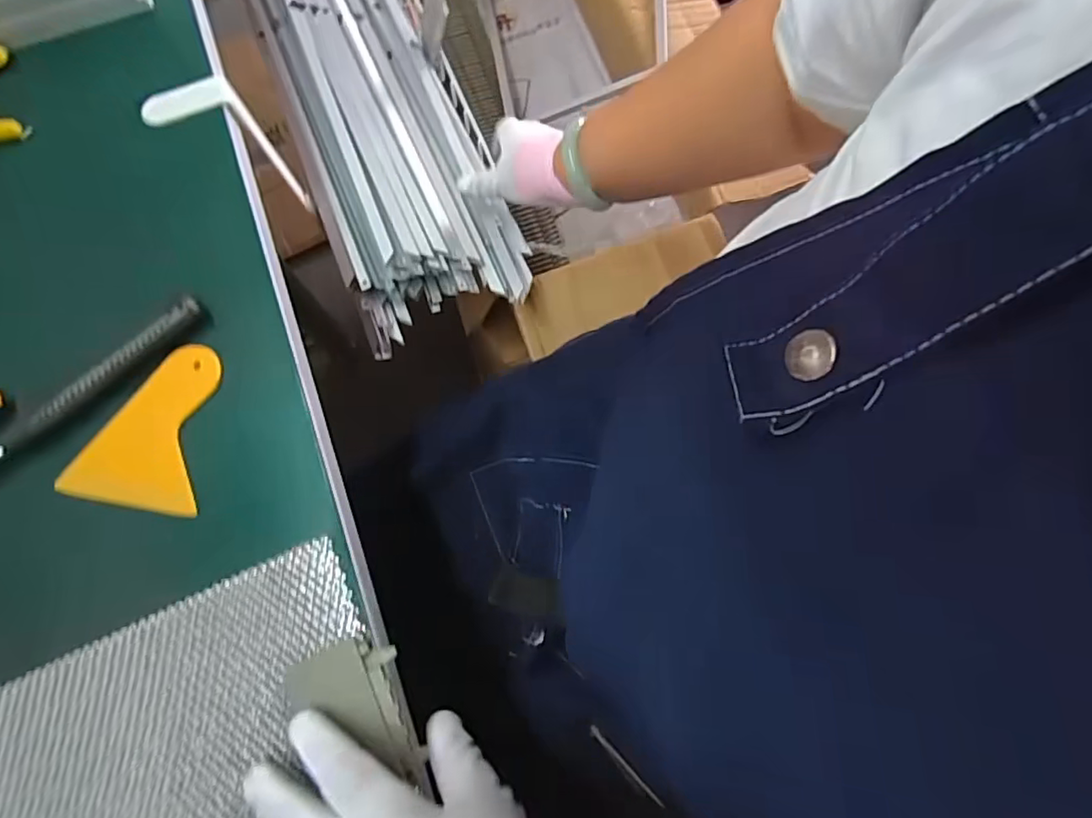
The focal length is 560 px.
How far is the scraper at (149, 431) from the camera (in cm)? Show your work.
Opposite edges: (189, 344), (158, 514)
Physical span ≈ 10.6 cm
Span in the image = √((189 − 158)² + (514 − 344)²) = 173 px
Depth = focal length × physical span ÷ span in the image = 560 × 10.6 ÷ 173 = 34.3 cm
